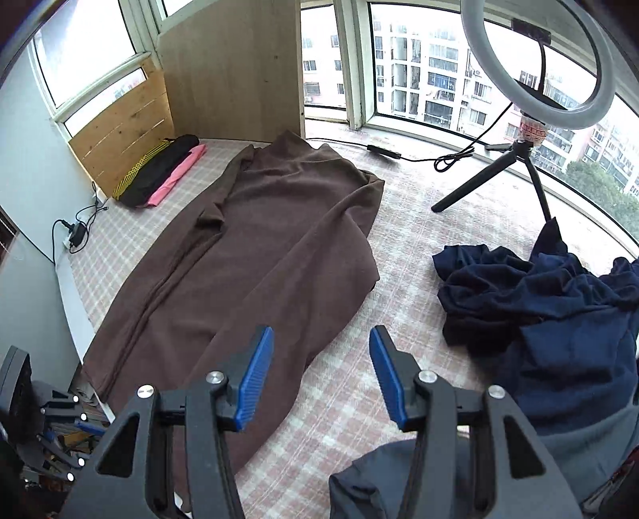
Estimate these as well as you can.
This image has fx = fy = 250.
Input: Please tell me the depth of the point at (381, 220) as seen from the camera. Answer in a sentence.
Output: Relative to the camera, the point at (381, 220) sits at a depth of 34 cm.
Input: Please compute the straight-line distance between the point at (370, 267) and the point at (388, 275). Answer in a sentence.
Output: The point at (370, 267) and the point at (388, 275) are 3 cm apart.
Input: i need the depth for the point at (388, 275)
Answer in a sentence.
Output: Seen from the camera, the point at (388, 275) lies at a depth of 30 cm.
